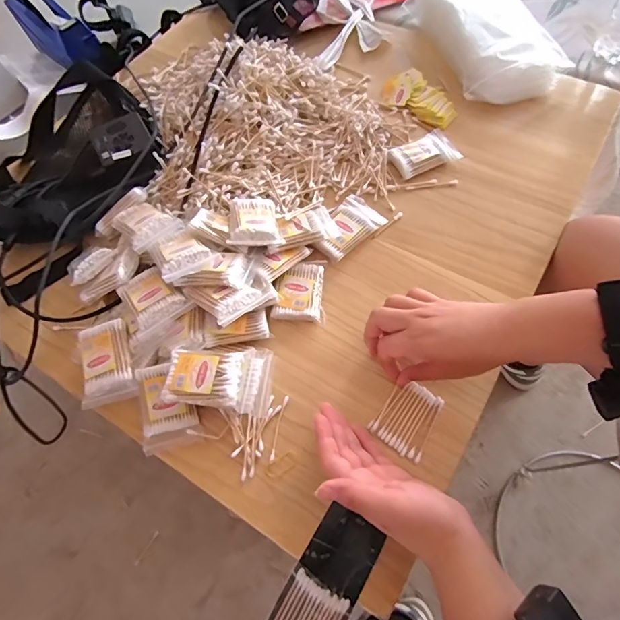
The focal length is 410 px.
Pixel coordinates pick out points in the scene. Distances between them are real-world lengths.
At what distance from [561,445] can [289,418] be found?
2.466ft

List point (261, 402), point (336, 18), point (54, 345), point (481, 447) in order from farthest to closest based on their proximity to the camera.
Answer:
1. point (481, 447)
2. point (336, 18)
3. point (54, 345)
4. point (261, 402)

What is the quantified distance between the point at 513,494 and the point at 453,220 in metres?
0.64

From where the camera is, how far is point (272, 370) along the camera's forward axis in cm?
47.8

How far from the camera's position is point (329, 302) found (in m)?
0.51

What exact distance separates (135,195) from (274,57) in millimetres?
280

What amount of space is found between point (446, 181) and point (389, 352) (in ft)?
0.94

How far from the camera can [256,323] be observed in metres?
0.48

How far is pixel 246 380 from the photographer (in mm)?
443

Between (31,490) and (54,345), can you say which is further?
(31,490)

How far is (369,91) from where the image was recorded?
64.6cm

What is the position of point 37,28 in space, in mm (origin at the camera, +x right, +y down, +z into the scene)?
(-500, -519, 786)

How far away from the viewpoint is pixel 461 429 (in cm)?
43.0

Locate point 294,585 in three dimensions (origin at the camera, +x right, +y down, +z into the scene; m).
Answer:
(-0.013, 0.255, 0.389)

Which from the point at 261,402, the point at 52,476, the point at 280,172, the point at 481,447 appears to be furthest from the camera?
the point at 52,476

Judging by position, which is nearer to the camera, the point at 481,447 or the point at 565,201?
the point at 565,201

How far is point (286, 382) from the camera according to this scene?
0.47 meters

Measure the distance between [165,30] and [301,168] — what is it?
1.600ft

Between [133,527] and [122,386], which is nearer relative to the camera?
[122,386]

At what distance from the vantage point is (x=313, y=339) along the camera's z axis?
494 millimetres

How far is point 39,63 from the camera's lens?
2.742ft

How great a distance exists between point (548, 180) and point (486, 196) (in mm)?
90

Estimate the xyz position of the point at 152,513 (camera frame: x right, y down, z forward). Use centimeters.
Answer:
(-34.1, 44.3, 93.4)
